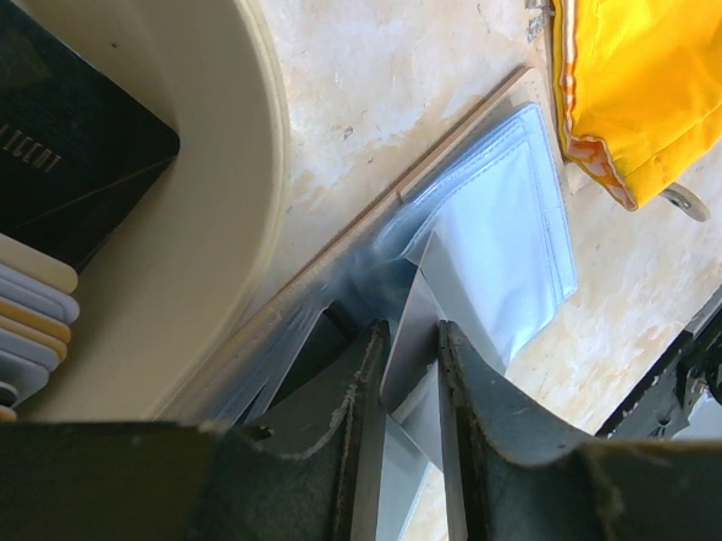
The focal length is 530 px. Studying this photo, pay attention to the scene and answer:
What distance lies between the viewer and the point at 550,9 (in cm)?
14.6

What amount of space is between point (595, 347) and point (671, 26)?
0.157 meters

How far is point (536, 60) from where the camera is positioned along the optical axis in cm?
15.2

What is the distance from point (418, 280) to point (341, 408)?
0.055 metres

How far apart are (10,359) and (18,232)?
1.9 centimetres

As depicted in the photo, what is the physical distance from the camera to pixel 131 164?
87 millimetres

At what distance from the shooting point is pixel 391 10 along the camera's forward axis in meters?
0.118

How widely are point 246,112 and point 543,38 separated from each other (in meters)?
0.115

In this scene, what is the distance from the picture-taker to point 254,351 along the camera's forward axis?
12.8cm

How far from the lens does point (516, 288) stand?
0.575 ft

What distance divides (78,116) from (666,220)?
0.862 ft

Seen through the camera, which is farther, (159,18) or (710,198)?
(710,198)

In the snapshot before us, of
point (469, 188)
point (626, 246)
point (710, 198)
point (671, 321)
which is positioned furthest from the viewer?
point (671, 321)

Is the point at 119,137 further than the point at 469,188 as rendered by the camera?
No

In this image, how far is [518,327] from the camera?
0.187 meters

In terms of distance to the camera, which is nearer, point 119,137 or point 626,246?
point 119,137

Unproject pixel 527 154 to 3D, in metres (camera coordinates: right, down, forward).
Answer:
(0.048, -0.034, 0.149)

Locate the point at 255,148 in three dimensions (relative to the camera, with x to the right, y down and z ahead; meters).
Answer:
(-0.013, -0.016, 0.069)

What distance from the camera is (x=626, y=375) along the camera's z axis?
0.312 m

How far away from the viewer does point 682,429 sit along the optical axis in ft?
1.435

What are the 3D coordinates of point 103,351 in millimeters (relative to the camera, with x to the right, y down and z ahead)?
(-39, 12, 84)

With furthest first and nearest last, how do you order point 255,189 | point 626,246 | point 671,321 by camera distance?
point 671,321
point 626,246
point 255,189

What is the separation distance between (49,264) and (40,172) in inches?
0.62
